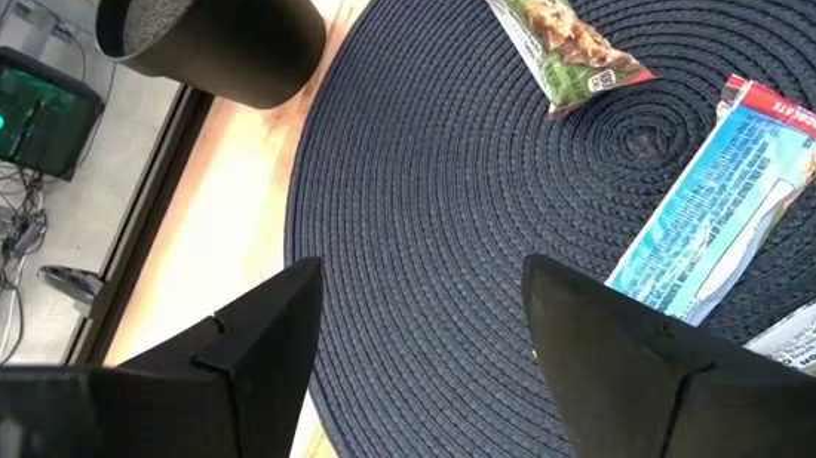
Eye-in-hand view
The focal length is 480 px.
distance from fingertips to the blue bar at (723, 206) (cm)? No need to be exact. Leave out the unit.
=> 11
